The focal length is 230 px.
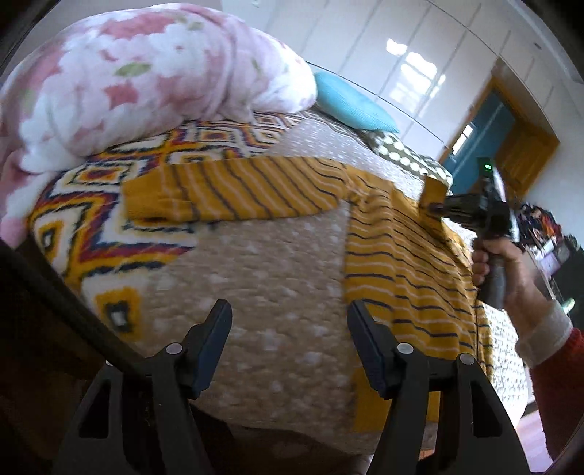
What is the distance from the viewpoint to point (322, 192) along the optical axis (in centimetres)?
34.2

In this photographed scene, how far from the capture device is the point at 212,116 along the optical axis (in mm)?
418

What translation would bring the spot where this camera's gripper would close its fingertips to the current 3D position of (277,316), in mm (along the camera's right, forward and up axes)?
(-10, 46, -23)

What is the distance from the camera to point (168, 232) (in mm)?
201

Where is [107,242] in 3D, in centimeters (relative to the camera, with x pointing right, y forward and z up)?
(-16.3, 15.2, 0.2)

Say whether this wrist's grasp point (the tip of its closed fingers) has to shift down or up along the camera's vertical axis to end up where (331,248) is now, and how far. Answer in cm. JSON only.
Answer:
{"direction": "up", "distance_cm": 3.0}

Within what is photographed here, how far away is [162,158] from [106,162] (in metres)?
0.093

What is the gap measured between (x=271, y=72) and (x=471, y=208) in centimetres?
48.3

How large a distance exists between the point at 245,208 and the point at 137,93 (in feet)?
0.784

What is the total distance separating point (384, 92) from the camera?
1630 millimetres

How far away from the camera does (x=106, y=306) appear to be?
0.416ft

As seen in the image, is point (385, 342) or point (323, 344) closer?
point (385, 342)

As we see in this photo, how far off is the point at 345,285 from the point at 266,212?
124 mm

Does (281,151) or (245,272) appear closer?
(245,272)

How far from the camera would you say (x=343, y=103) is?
28.12 inches

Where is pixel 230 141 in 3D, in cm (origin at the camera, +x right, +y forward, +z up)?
(-11.2, 38.4, 19.7)

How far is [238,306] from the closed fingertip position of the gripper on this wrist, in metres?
0.056

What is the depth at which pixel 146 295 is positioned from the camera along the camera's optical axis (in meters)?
0.142

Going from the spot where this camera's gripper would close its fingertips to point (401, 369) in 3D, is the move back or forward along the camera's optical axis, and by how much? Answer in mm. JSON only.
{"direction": "back", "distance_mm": 68}

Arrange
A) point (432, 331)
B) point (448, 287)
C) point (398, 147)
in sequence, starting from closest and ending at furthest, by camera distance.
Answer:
1. point (432, 331)
2. point (448, 287)
3. point (398, 147)

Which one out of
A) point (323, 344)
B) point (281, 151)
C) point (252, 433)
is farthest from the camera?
point (281, 151)

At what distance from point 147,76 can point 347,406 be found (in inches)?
17.96

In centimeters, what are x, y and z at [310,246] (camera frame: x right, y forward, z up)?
(2.4, 26.4, -0.2)

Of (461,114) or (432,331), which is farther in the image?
(461,114)

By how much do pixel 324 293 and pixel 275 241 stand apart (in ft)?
0.252

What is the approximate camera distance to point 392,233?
0.301 m

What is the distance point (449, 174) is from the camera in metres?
0.773
